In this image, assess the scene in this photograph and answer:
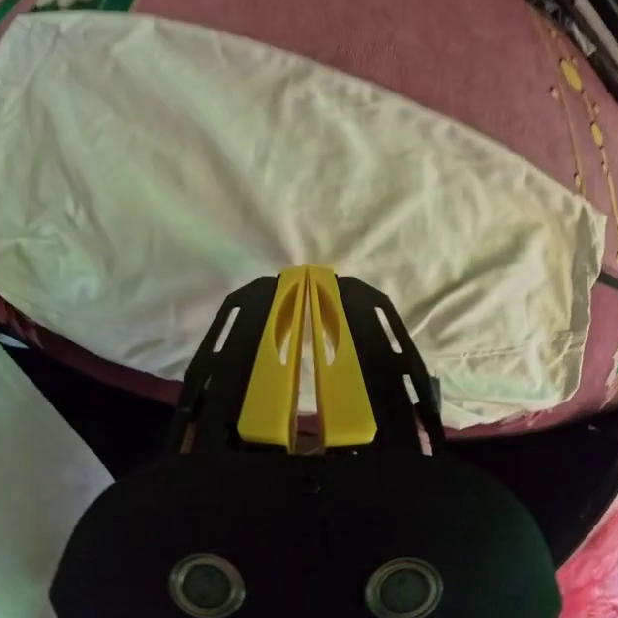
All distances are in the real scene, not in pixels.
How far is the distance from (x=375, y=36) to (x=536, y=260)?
0.328 m

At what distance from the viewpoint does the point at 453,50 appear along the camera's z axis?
0.224 meters

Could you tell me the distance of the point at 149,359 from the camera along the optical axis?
23.6cm

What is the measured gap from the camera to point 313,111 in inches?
8.44

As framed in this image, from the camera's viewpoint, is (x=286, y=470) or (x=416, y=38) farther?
(x=416, y=38)

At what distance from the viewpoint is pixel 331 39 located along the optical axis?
0.696 ft

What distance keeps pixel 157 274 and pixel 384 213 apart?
216 mm

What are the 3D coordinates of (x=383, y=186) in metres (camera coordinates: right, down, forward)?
(0.070, -0.112, 0.235)

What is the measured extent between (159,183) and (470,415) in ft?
1.355

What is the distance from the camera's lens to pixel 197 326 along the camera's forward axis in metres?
0.241

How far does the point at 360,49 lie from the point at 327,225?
0.707 feet

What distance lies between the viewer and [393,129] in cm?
22.3

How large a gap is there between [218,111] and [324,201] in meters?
0.132

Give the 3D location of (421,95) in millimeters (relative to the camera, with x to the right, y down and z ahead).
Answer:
(128, -231, 233)

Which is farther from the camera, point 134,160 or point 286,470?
point 134,160

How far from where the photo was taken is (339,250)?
0.794ft

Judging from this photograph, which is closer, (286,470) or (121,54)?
(286,470)

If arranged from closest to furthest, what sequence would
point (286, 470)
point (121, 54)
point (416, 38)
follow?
point (286, 470)
point (121, 54)
point (416, 38)

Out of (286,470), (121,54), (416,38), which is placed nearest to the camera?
(286,470)

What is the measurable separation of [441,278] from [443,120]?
164 millimetres

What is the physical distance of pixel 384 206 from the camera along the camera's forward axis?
23.8cm

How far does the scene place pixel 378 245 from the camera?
0.244 m

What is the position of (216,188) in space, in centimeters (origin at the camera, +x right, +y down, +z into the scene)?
(-8.3, -10.5, 22.1)
